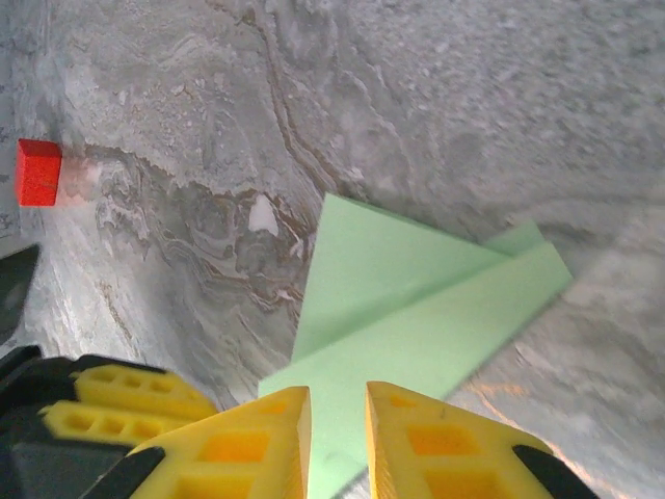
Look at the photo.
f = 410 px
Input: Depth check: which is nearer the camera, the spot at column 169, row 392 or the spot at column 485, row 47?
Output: the spot at column 485, row 47
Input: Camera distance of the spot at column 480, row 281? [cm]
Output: 11.5 cm
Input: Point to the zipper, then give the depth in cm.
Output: not visible
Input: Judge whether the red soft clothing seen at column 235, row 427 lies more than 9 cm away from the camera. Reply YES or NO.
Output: not found
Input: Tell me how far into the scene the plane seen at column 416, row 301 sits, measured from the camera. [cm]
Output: 12.8 cm
